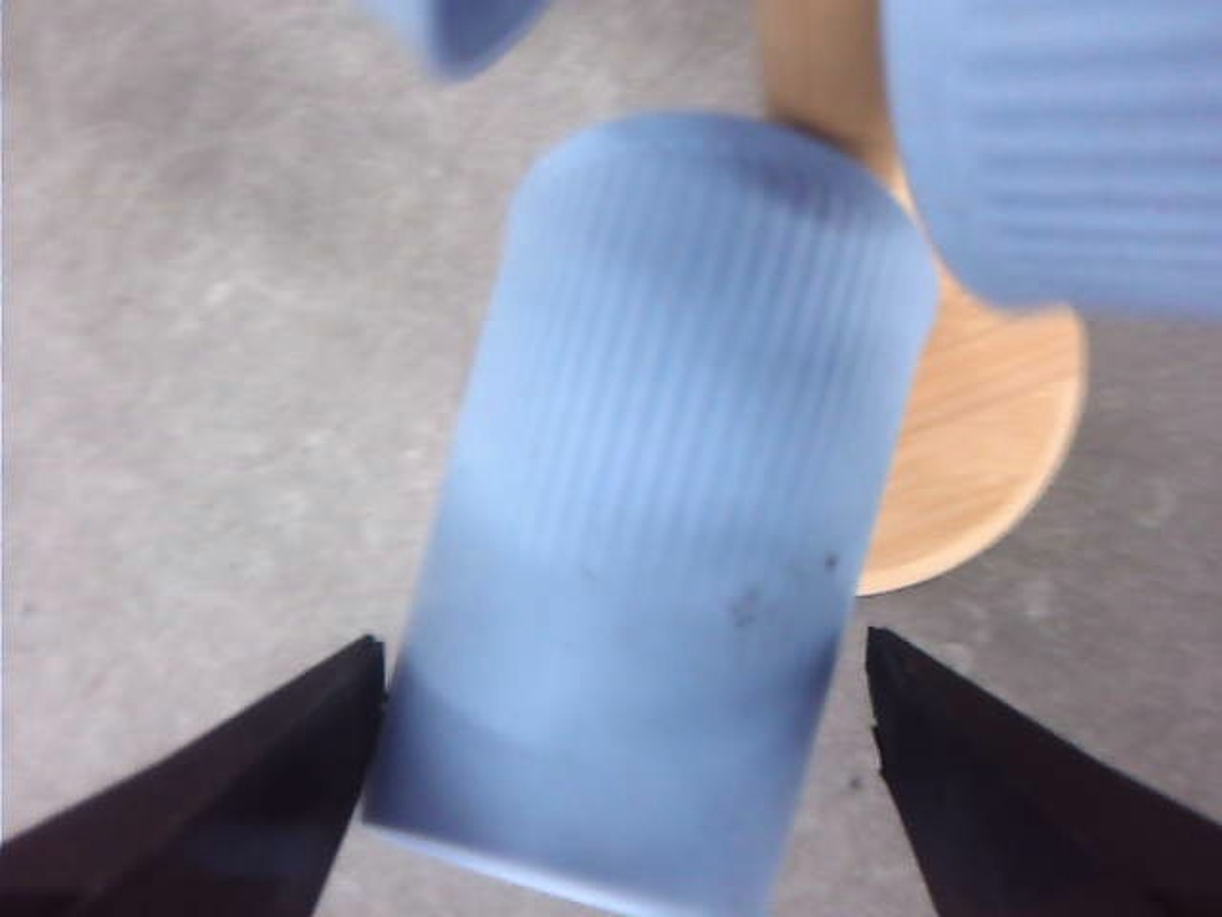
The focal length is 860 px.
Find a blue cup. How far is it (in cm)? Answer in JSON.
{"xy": [715, 304], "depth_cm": 10.6}
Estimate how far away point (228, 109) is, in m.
0.352
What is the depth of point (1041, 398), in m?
0.252
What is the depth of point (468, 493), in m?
0.115
